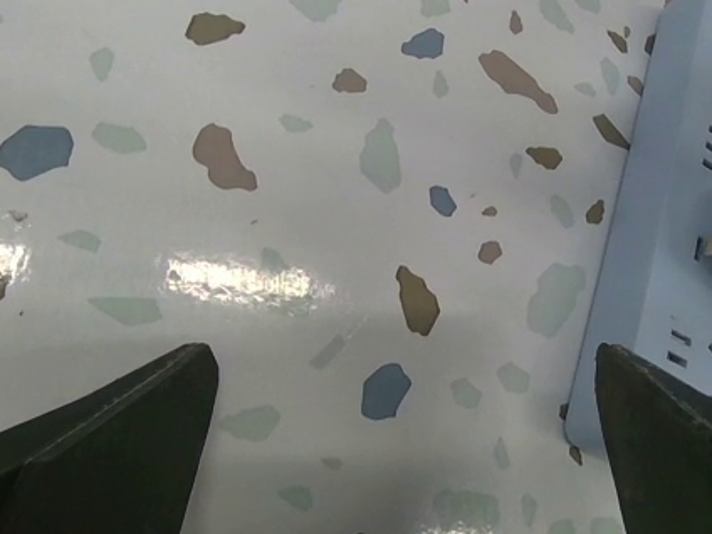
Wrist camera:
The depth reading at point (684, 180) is nineteen centimetres.
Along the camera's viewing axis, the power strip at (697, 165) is nineteen centimetres out.
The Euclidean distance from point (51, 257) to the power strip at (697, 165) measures eighteen centimetres.
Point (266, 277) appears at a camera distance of seventeen centimetres.
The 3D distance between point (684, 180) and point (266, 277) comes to twelve centimetres.
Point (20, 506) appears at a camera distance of eight centimetres.
